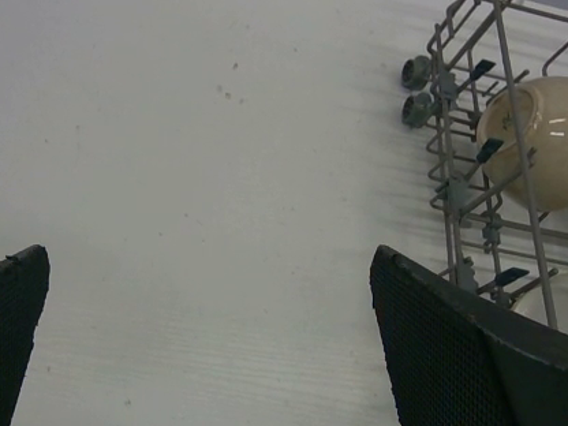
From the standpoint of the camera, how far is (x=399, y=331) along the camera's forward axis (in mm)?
130

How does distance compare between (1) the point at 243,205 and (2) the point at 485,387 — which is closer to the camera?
(2) the point at 485,387

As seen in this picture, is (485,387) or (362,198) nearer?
(485,387)

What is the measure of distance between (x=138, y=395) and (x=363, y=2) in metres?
0.477

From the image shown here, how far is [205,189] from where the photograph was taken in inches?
18.06

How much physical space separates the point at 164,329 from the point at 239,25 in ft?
1.051

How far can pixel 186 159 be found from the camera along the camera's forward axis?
1.525 ft

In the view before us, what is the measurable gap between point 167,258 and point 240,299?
68 mm

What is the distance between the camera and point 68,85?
462 millimetres

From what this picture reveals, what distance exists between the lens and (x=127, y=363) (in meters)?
0.384

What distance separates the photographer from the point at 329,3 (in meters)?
0.591

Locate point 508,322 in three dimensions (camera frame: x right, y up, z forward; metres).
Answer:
(0.039, -0.019, 0.097)

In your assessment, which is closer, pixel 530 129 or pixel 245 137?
pixel 530 129

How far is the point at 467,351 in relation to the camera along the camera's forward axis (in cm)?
9.4

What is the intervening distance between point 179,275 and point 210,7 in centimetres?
29.1

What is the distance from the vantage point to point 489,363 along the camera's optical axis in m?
0.087

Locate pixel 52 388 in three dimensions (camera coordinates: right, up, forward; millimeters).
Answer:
(-163, -124, 363)
